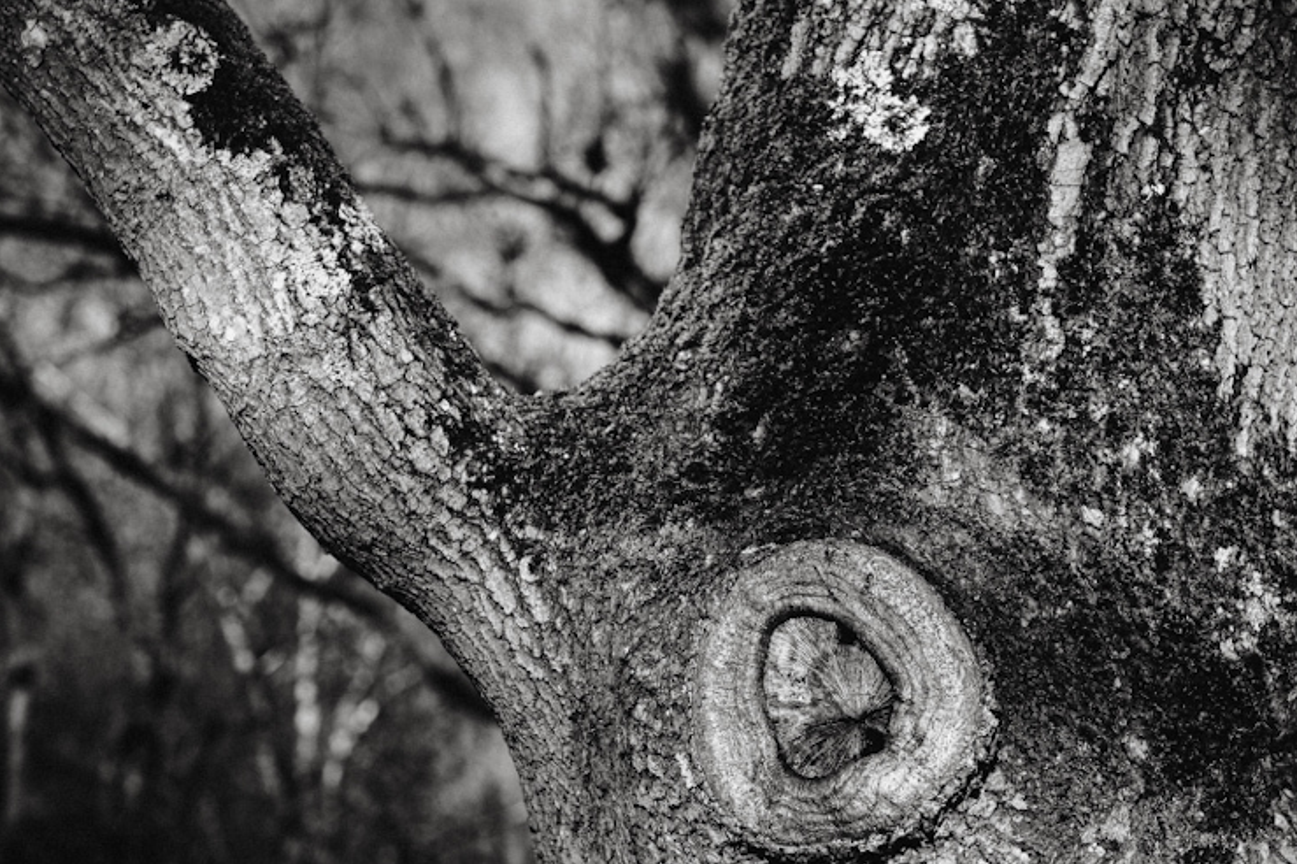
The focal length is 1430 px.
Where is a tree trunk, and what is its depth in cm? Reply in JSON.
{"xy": [862, 520], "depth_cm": 57.8}
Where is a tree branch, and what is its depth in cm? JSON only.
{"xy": [257, 267], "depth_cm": 63.5}
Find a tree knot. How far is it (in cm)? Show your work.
Pixel: (836, 698)
Edges: (818, 540), (850, 849)
Size in the image = √((850 - 818)² + (849 - 540)²) = 311 px
Actual size ≈ 12.2 cm
Distance = focal length × actual size / size in the image = 1430 × 12.2 / 311 = 56.1 cm
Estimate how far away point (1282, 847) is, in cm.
55.6
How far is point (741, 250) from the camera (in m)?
0.63
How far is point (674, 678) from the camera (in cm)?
58.0
